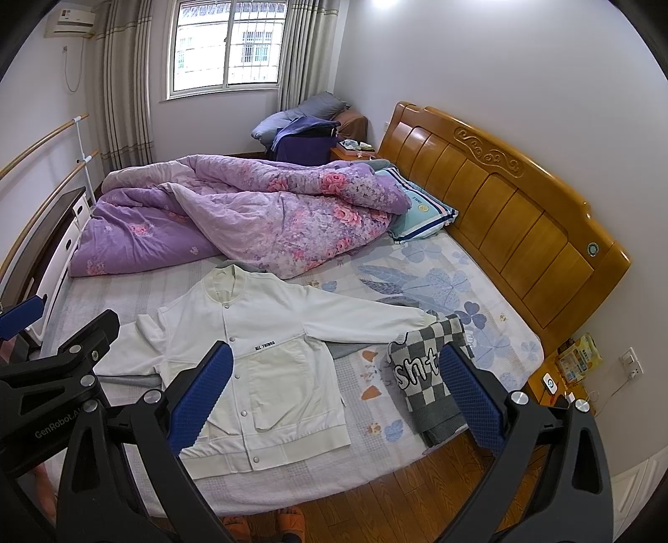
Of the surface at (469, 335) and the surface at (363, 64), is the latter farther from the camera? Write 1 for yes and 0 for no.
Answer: 1
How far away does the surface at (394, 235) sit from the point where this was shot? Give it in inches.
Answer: 48.4 in.
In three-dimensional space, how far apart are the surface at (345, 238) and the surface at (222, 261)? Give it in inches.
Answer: 19.7 in.
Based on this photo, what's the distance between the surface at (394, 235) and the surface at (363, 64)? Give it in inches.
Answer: 81.0 in.
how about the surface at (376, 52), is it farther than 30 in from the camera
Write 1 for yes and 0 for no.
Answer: 1
